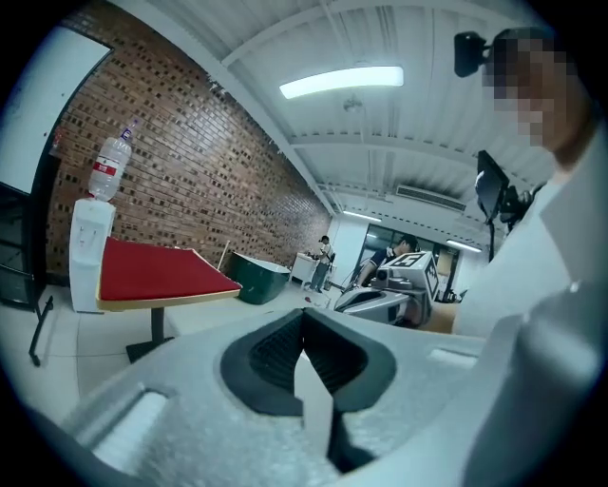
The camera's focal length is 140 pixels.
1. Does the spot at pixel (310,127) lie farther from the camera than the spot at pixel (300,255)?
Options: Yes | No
No
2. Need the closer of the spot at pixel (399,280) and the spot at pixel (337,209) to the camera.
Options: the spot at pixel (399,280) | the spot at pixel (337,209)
the spot at pixel (399,280)
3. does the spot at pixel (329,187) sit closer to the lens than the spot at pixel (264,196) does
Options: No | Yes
No
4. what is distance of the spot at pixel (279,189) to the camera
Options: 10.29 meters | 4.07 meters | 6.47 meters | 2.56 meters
2.56 meters
